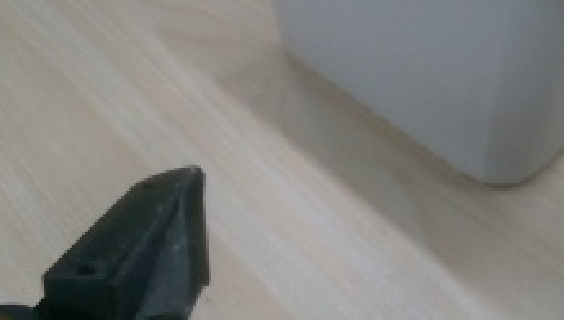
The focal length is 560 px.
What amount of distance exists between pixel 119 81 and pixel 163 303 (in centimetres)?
22.3

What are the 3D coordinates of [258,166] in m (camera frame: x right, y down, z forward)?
(-0.009, 0.003, 0.240)

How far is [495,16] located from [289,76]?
13.2cm

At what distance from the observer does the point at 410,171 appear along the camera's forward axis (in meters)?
0.226

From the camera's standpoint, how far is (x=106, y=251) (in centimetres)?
7.4

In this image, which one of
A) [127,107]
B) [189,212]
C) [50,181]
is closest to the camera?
[189,212]

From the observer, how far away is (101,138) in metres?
0.265

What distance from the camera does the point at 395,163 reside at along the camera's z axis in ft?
0.753

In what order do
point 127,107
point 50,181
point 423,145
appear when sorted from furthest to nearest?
1. point 127,107
2. point 50,181
3. point 423,145

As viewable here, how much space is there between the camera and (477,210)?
210 mm

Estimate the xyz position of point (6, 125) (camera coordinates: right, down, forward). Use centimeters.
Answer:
(-13.0, -1.6, 28.0)

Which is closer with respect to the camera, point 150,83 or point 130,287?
point 130,287

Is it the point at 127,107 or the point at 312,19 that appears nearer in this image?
the point at 312,19

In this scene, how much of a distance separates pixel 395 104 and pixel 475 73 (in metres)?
0.053

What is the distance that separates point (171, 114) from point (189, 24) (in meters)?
0.063

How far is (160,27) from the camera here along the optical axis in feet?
1.006

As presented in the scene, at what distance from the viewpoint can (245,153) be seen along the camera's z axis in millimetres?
246

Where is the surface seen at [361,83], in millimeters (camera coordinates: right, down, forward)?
(34, -32, 233)

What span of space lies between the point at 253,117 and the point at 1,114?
0.126 metres

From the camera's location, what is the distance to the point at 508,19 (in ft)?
0.482

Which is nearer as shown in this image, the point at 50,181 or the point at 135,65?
the point at 50,181

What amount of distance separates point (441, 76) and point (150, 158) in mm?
133

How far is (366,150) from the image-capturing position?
23.6 cm
